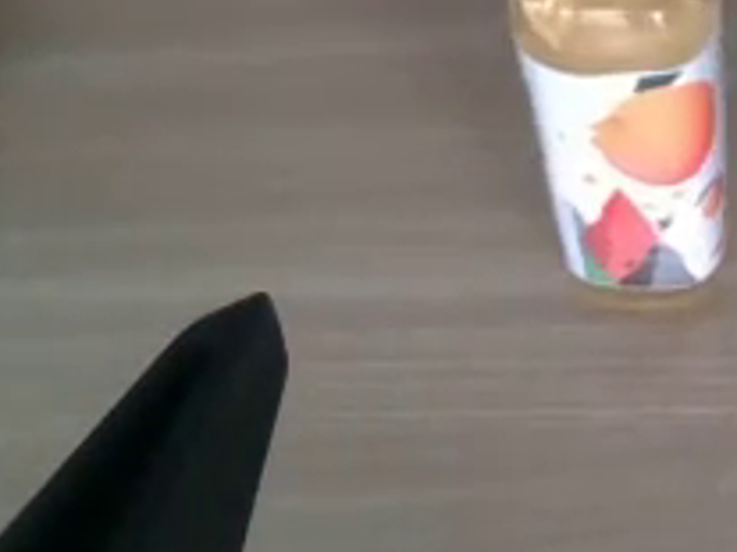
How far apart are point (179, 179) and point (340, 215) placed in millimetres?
77

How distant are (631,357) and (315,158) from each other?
172 millimetres

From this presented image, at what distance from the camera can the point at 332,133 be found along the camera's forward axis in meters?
0.52

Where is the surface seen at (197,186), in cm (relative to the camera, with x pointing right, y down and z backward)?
(-6.8, -3.6, -52.2)

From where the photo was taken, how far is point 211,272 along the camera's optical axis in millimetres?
491

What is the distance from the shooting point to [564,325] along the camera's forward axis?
1.411ft

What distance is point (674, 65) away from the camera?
33.3 cm

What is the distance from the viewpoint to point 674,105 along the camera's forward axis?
1.125 feet

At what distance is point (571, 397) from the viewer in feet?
1.35

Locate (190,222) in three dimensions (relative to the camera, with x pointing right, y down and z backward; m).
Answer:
(-0.069, -0.021, -0.510)

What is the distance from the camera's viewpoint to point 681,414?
1.295 ft

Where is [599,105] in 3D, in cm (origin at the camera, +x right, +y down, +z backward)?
(6.8, -5.1, -34.4)

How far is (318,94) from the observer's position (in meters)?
0.54

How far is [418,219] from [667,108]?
155 mm

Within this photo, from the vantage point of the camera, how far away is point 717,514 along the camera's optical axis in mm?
369

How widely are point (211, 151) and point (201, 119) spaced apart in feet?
0.07
